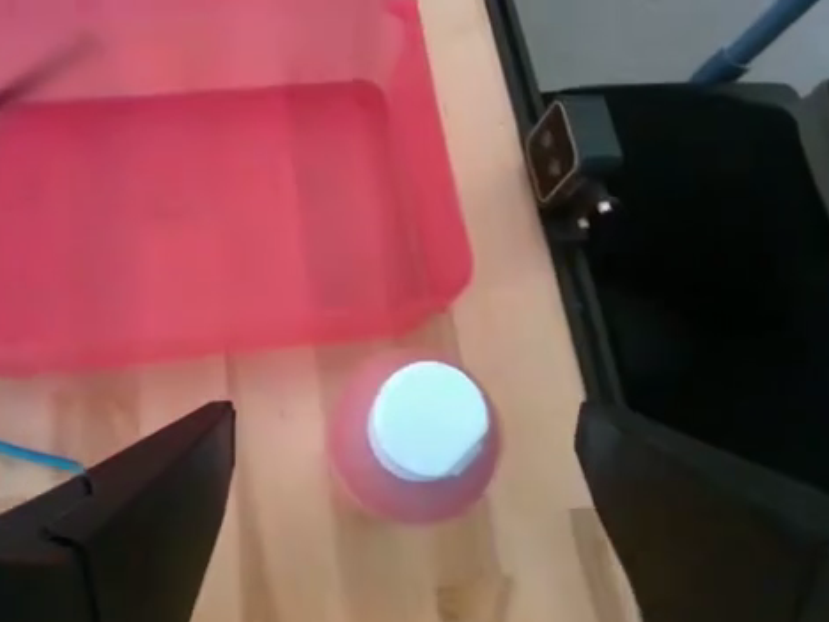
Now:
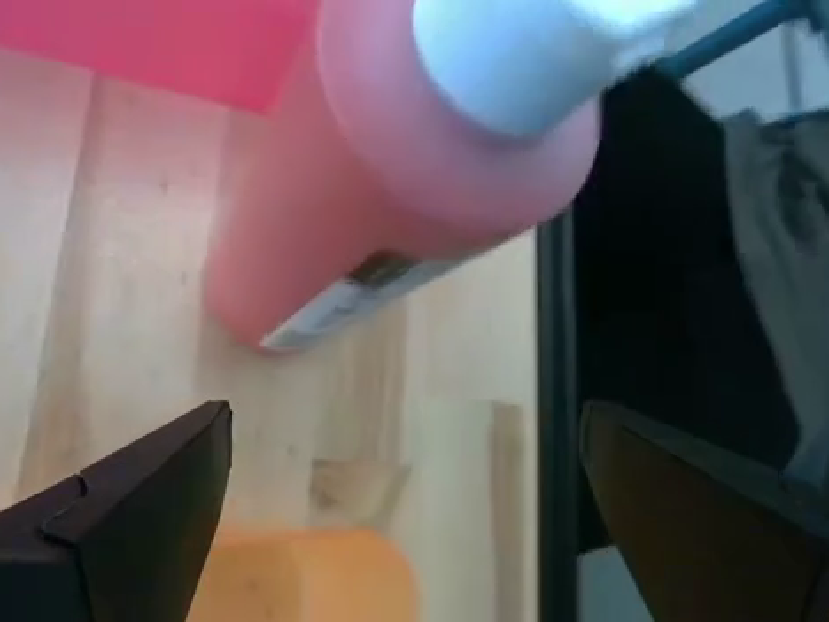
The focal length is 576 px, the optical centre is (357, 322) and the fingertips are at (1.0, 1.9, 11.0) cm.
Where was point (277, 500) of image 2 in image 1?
out of view
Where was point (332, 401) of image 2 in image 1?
[439, 541]
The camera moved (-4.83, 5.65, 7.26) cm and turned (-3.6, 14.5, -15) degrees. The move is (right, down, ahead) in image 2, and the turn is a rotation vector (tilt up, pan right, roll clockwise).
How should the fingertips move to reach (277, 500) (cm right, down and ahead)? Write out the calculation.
Same point in image 1: out of view, so can't triangulate
Estimated depth ≈ 19.5 cm
Right of the camera = (x − centre x) × depth ÷ focal length = (277 − 357) × 19.5 ÷ 576 = -2.7 cm
Down from the camera = (y − centre y) × depth ÷ focal length = (500 − 322) × 19.5 ÷ 576 = 6.0 cm
Offset = (right, down, depth) − fingertips = (-2.7, 6.0, 19.5) − (1.0, 1.9, 11.0) = (-3.7, 4.1, 8.5) cm
Is that point where the fingertips would close? no
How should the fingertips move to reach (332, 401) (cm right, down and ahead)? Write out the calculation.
Same point in image 1: (439, 541)
Lens distortion: small
Without the rotation = (439, 541) rotated by (3.6, -14.5, 15) degrees = (240, 497)
Disparity in y = 497 − 401 = 96 px
Pixels from centre = 497 − 322 = 175 px
Depth = (focal length × move down − pixels from centre × move ahead) ÷ disparity = (576 × 5.65 − 175 × 7.26) ÷ 96 = (3254.4 − 1270.5) ÷ 96 = 1983.9 ÷ 96 = 20.7 cm
Right of the camera = (x − centre x) × depth ÷ focal length = (332 − 357) × 20.7 ÷ 576 = -0.9 cm
Down from the camera = (y − centre y) × depth ÷ focal length = (401 − 322) × 20.7 ÷ 576 = 2.8 cm
Offset = (right, down, depth) − fingertips = (-0.9, 2.8, 20.7) − (1.0, 1.9, 11.0) = (-1.9, 0.9, 9.7) cm
Is that point where the fingertips would close? no
